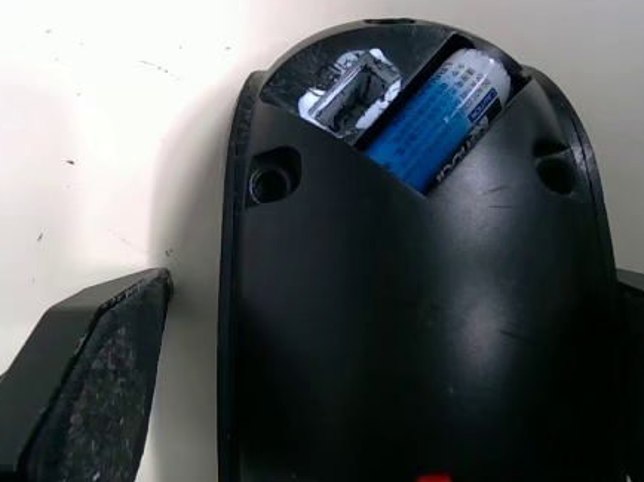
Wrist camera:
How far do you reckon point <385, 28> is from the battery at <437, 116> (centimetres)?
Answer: 1.7 cm.
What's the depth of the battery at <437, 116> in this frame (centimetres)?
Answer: 9.2 cm.
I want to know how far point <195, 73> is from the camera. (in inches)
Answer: 4.6 in.
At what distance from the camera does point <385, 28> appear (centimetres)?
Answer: 9.5 cm.
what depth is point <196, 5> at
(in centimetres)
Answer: 12.1 cm.
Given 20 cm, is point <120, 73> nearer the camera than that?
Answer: Yes.
